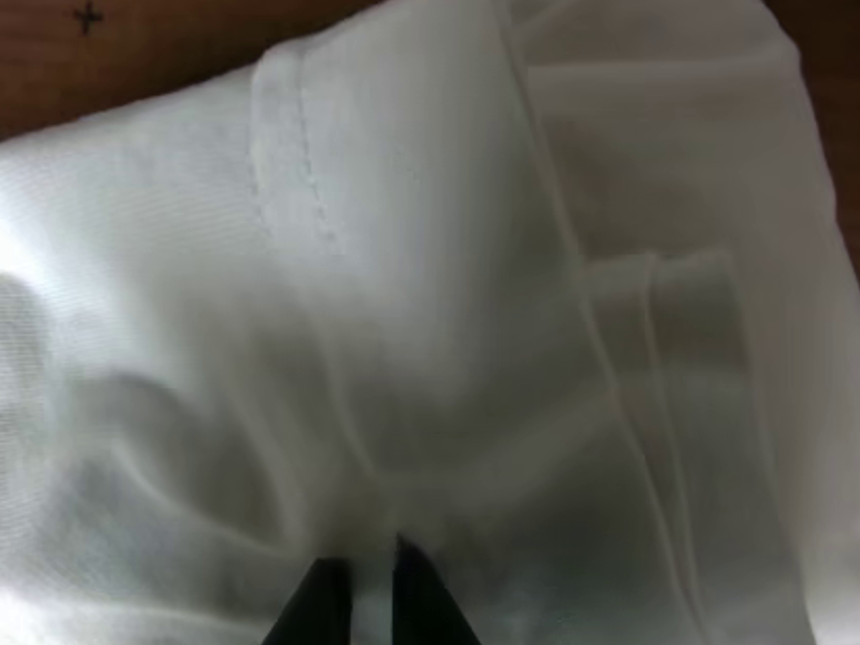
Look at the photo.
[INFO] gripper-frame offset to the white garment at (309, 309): left by 1 centimeter, then up by 4 centimeters, then forward by 2 centimeters
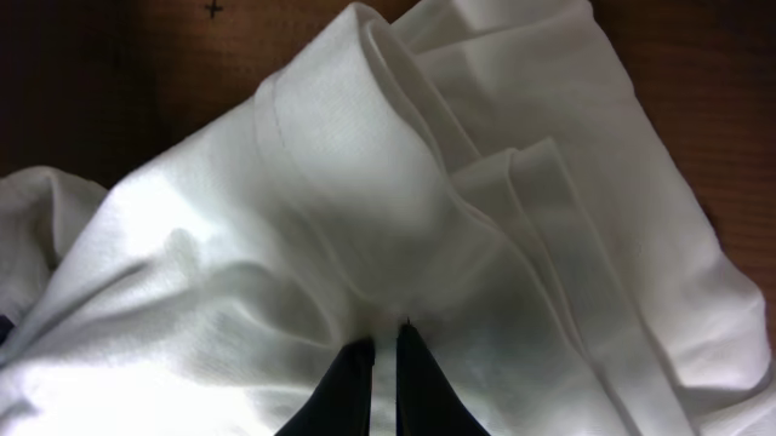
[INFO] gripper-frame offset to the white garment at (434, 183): right by 1 centimeter, then up by 4 centimeters, then forward by 2 centimeters
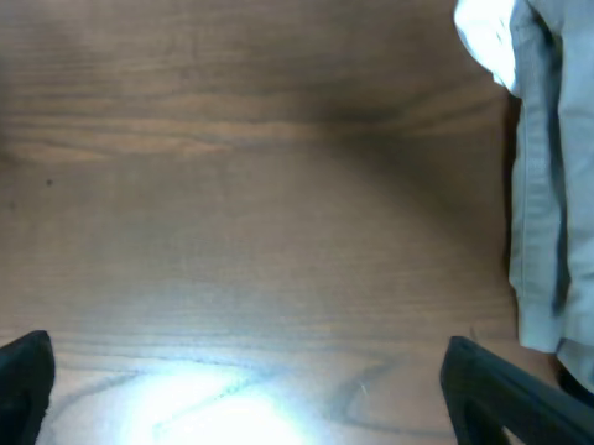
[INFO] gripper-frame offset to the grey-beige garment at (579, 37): right by 22 centimeters, then up by 7 centimeters, then forward by 22 centimeters
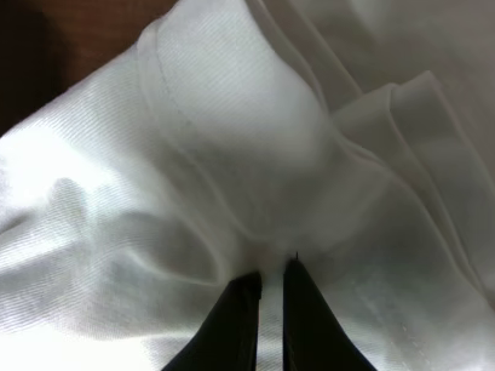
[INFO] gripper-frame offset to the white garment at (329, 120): right by 2 centimeters, then up by 4 centimeters, then forward by 2 centimeters
